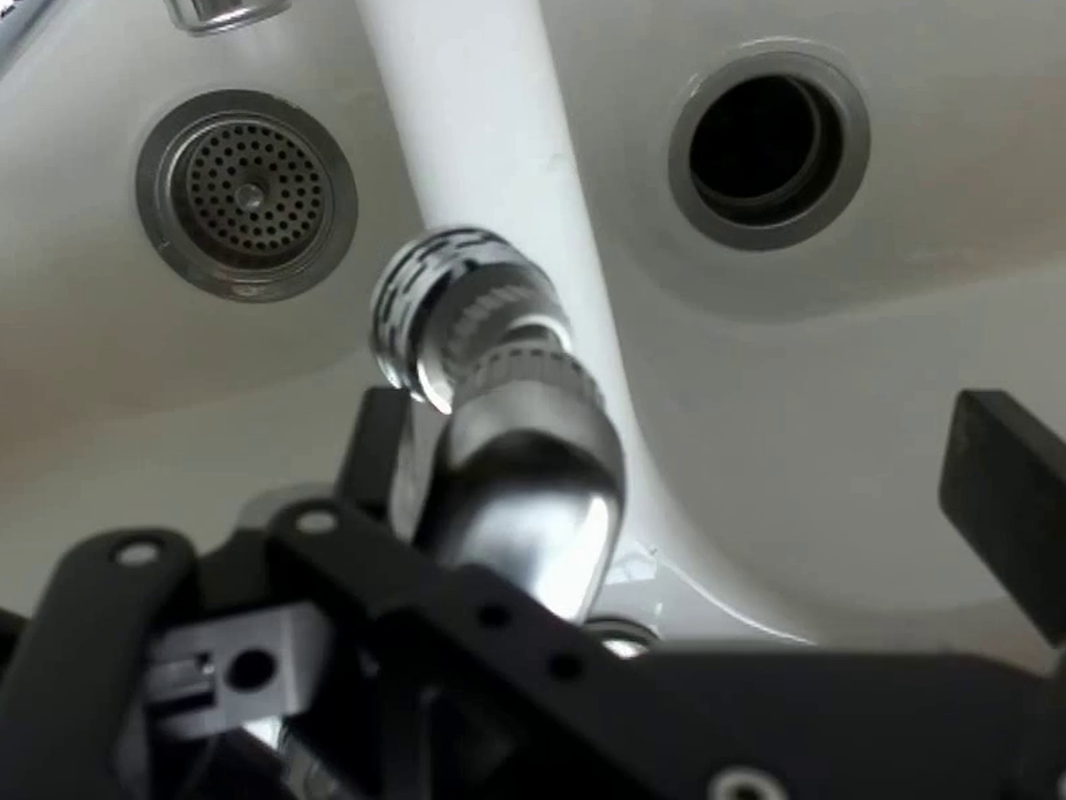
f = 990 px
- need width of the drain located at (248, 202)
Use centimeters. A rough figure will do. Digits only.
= 11
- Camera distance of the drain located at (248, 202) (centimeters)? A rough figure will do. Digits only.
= 53
